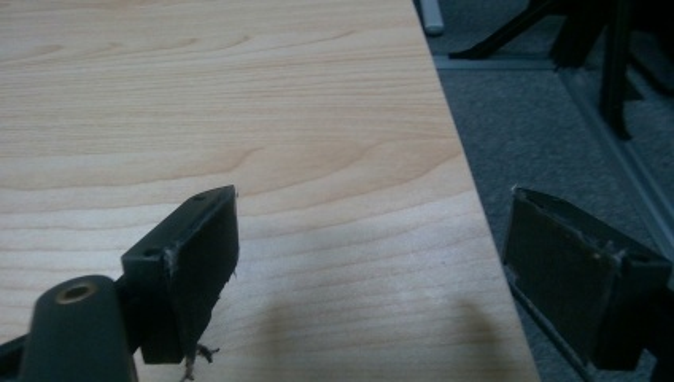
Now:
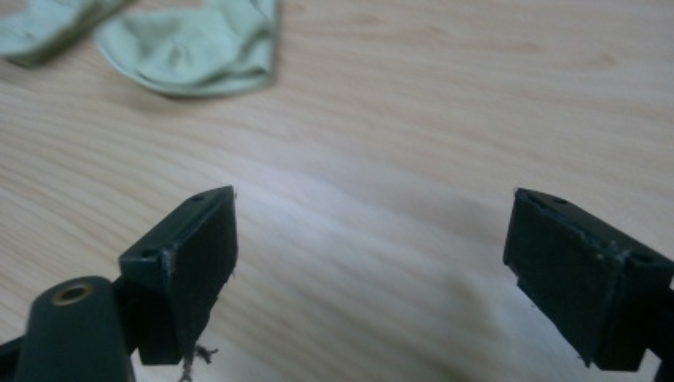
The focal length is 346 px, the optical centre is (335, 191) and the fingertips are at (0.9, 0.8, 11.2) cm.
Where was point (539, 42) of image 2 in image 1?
[199, 36]
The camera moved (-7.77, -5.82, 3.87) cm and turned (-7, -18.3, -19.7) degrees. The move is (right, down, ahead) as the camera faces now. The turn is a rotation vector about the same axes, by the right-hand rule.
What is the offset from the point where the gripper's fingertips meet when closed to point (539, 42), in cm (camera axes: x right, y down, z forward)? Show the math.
Match in image 1: (199, 36)
Lens distortion: small
With the camera's turn undone = (199, 36) rotated by (7, 18.3, 19.7) degrees = (376, -28)
Shift in x = 376 - 539 = -163 px
Pixels from centre = 376 - 335 = 41 px
Depth = (focal length × move right - pixels from centre × move ahead) / shift = (346 × (-7.77) - 41 × 3.87) / (-163) = (-2688.42 - 158.67) / (-163) = -2847.09 / (-163) = 17.5 cm
Right of the camera ≈ 10.4 cm
Down from the camera ≈ -7.7 cm
From the fingertips = (right, down, depth) - fingertips = (10.4, -7.7, 17.5) - (0.9, 0.8, 11.2) = (9.5, -8.5, 6.3) cm
If I closed now, would that point be between the fingertips? no
